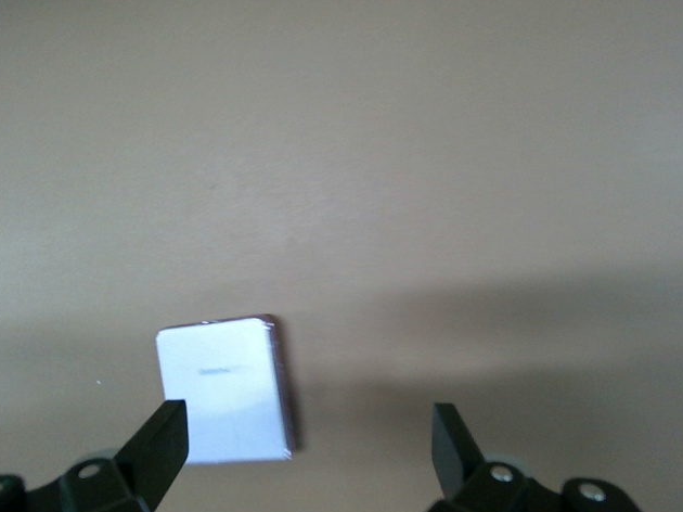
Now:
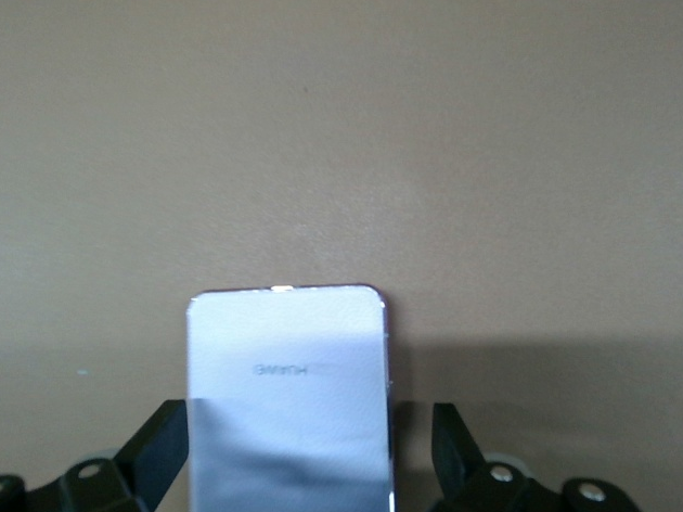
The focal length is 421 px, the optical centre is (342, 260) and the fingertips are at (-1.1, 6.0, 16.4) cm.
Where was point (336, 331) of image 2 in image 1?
[242, 346]
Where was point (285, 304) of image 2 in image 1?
[211, 332]
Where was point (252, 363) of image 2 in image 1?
[198, 369]
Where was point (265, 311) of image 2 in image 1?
[200, 338]
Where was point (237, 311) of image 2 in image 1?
[185, 339]
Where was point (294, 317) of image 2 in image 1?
[218, 340]
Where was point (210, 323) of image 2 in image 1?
[170, 348]
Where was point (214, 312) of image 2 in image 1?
[171, 341]
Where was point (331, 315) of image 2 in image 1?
[238, 337]
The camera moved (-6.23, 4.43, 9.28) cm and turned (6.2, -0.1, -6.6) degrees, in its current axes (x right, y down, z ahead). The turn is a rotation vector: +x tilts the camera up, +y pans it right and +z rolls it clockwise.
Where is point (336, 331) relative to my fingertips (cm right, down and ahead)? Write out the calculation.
Match in image 1: (242, 346)
Lens distortion: small
With the camera's turn undone = (242, 346) rotated by (-6.2, 0.1, 6.6) degrees = (228, 382)
Disparity in x = 228 - 336 = -108 px
Pixels from centre = 228 - 342 = -114 px
Depth = (focal length × move right - pixels from centre × move ahead) / disparity = (421 × (-6.23) - (-114) × 9.28) / (-108) = (-2622.83 - (-1057.92)) / (-108) = -1564.91 / (-108) = 14.5 cm
Right of the camera = (x - centre x) × depth / focal length = (336 - 342) × 14.5 / 421 = -0.2 cm
Down from the camera = (y - centre y) × depth / focal length = (331 - 260) × 14.5 / 421 = 2.4 cm
Offset = (right, down, depth) - fingertips = (-0.2, 2.4, 14.5) - (-1.1, 6.0, 16.4) = (0.9, -3.6, -1.9) cm
Between the fingers? no
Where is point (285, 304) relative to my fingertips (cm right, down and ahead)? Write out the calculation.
Match in image 1: (211, 332)
Lens distortion: small
With the camera's turn undone = (211, 332) rotated by (-6.2, 0.1, 6.6) degrees = (199, 364)
Disparity in x = 199 - 285 = -86 px
Pixels from centre = 199 - 342 = -143 px
Depth = (focal length × move right - pixels from centre × move ahead) / disparity = (421 × (-6.23) - (-143) × 9.28) / (-86) = (-2622.83 - (-1327.04)) / (-86) = -1295.79 / (-86) = 15.1 cm
Right of the camera = (x - centre x) × depth / focal length = (285 - 342) × 15.1 / 421 = -2.0 cm
Down from the camera = (y - centre y) × depth / focal length = (304 - 260) × 15.1 / 421 = 1.6 cm
Offset = (right, down, depth) - fingertips = (-2.0, 1.6, 15.1) - (-1.1, 6.0, 16.4) = (-0.9, -4.4, -1.3) cm
Between the fingers? no
